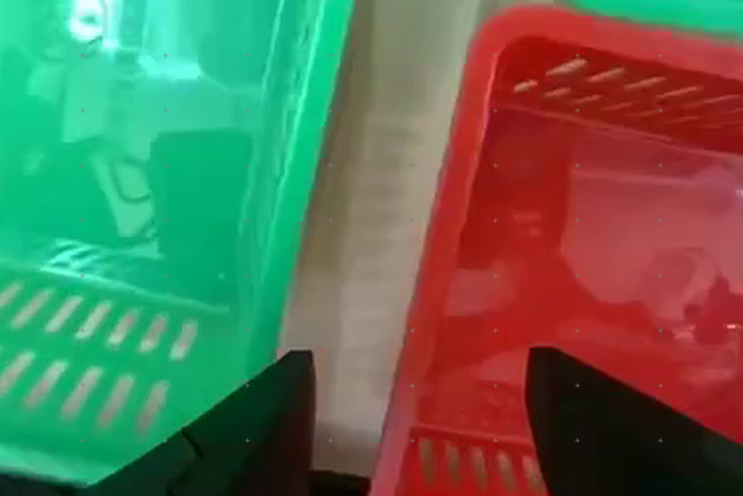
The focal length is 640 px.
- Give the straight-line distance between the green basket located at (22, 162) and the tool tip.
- It measures 11.1 cm.
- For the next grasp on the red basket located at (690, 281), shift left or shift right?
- I'm going with right.
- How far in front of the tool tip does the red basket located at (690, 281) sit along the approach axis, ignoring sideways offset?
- About 5.8 cm along the axis.
